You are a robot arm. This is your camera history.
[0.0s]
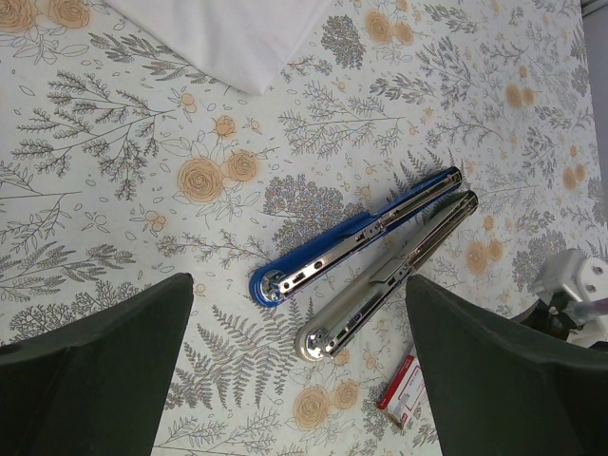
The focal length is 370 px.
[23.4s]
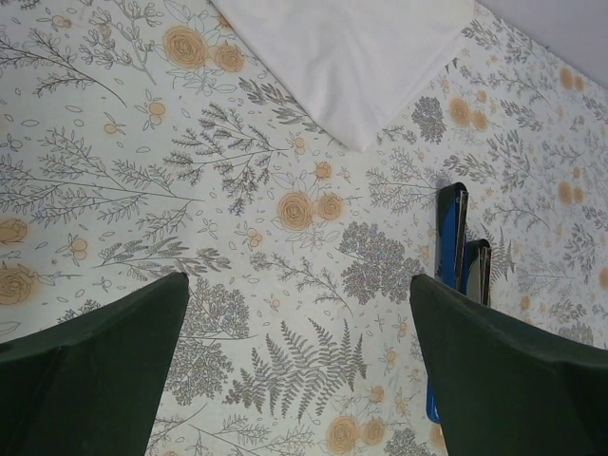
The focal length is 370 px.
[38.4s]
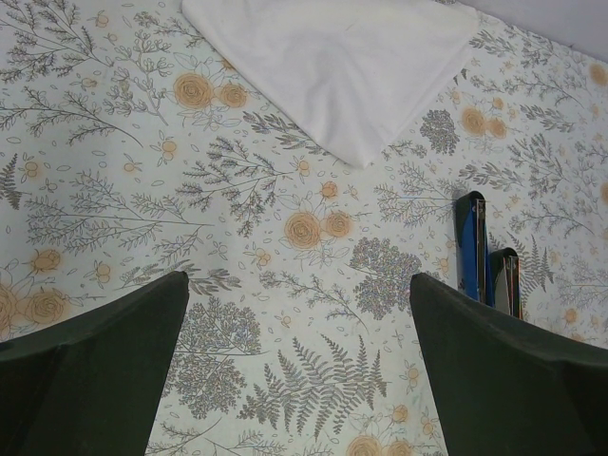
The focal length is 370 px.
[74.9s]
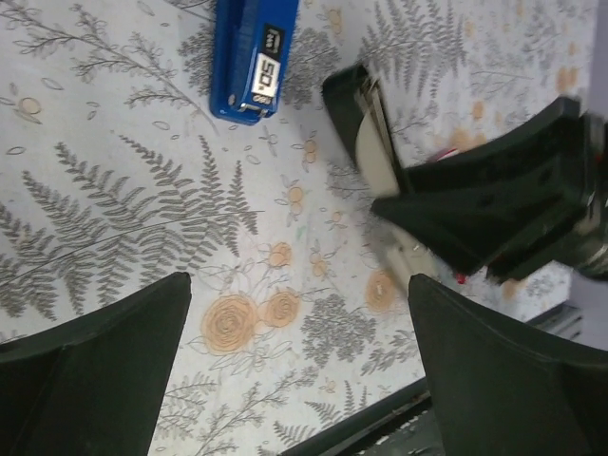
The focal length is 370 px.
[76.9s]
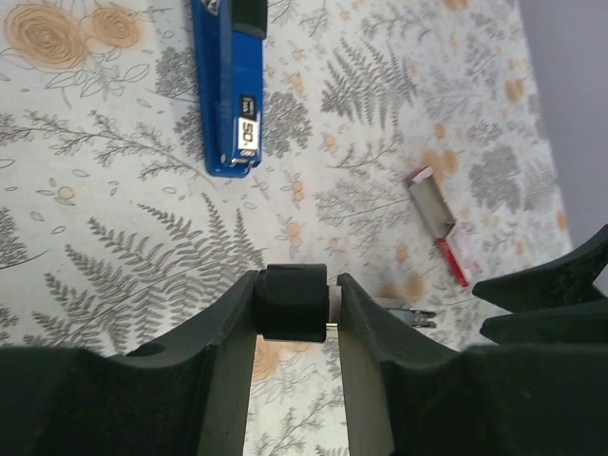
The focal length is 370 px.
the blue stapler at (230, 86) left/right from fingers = Left 44 mm.
